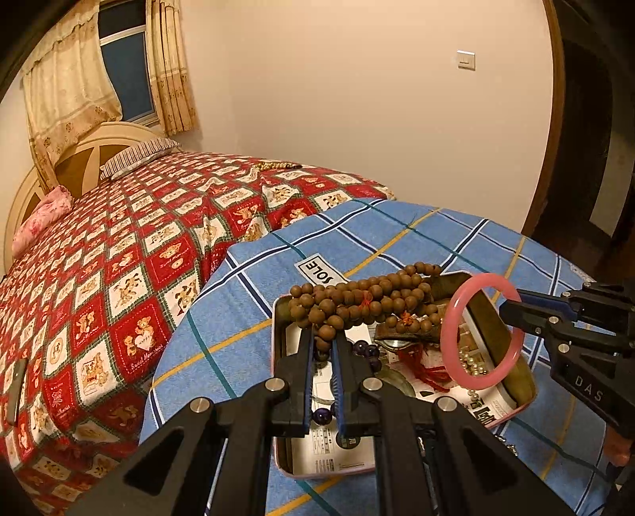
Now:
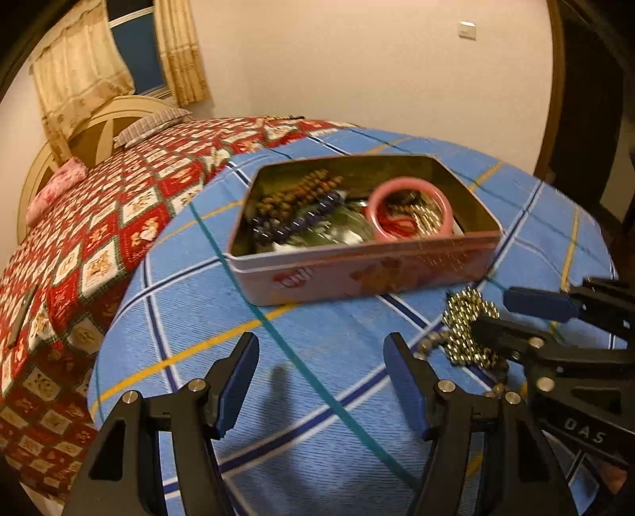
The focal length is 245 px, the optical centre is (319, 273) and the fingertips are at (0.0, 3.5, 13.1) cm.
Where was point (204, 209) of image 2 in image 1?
[209, 335]
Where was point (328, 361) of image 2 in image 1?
out of view
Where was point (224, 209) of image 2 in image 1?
[236, 341]
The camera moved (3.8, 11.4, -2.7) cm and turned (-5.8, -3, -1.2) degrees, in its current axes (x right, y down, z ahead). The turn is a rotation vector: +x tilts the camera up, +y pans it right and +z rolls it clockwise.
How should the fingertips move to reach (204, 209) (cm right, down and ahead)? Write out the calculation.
Match in image 1: (209, 335)
Lens distortion: too large to triangulate
Depth by eye ≈ 26.3 cm
Right of the camera ≈ -13.8 cm
Down from the camera ≈ -7.6 cm
Offset = (right, down, depth) - fingertips = (-13.8, -7.6, 26.3) - (0.0, 3.5, 13.1) = (-13.8, -11.1, 13.2) cm
If I closed now, would that point be between the fingertips? no
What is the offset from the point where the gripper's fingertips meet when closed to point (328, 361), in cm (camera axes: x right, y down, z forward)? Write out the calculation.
Match in image 1: out of view, so can't triangulate
Depth by eye ≈ 14.1 cm
Right of the camera ≈ 0.5 cm
Down from the camera ≈ 5.3 cm
Offset = (right, down, depth) - fingertips = (0.5, 5.3, 14.1) - (0.0, 3.5, 13.1) = (0.5, 1.8, 1.0) cm
If I closed now, would that point be between the fingertips? no
